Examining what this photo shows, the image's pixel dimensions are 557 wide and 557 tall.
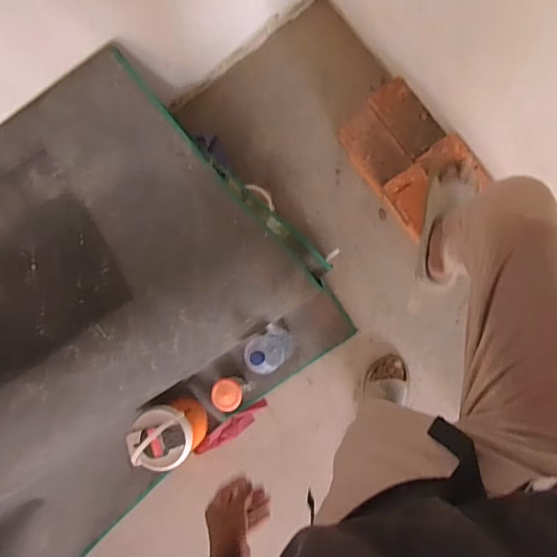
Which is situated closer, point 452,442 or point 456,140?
point 452,442

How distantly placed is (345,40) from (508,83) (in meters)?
0.552

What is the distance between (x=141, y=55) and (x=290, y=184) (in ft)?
1.487

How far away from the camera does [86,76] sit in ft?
3.189

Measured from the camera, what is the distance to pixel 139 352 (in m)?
1.046

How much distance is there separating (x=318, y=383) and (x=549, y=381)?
0.882 m

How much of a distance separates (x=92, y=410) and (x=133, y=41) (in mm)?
826

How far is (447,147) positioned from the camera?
1.031 metres

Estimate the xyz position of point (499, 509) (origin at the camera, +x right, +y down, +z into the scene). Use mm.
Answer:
(163, 170, 330)

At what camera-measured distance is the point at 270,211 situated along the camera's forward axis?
44.15 inches

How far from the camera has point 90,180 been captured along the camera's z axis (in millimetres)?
1055

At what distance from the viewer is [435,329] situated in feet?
3.857

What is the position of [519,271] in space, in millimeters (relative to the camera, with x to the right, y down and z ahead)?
(265, -8, 495)

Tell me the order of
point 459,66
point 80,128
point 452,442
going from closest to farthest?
point 452,442 → point 459,66 → point 80,128

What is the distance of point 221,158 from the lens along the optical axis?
1.157 m

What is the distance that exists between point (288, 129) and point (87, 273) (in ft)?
2.024

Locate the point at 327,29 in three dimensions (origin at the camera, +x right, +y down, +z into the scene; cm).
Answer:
(12.7, -63.5, 120.2)

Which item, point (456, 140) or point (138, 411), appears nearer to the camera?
point (456, 140)

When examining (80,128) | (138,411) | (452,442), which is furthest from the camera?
(138,411)

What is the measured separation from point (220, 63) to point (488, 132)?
27.32 inches

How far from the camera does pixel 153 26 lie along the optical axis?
1036mm

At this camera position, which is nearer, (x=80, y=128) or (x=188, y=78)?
(x=80, y=128)

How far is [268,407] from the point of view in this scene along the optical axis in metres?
1.318
